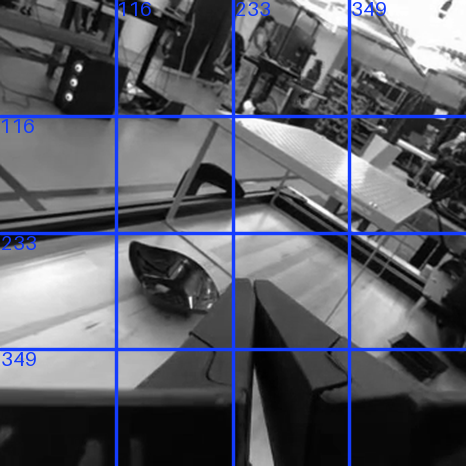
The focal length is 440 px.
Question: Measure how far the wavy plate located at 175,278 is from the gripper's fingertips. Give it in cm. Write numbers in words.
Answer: Thirty-one centimetres

